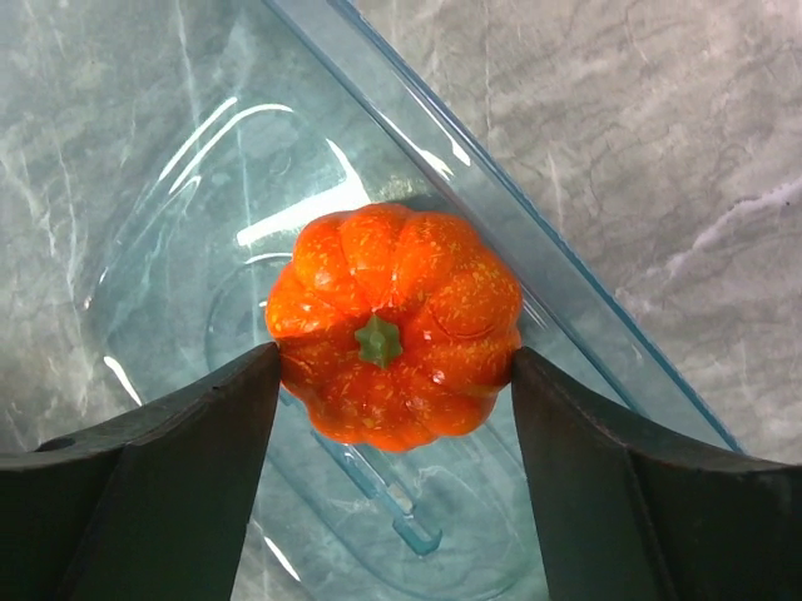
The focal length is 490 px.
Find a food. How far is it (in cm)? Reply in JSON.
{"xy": [391, 313], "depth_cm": 13.4}
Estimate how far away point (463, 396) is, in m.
0.133
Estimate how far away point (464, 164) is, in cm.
17.4
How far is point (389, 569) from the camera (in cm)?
23.1
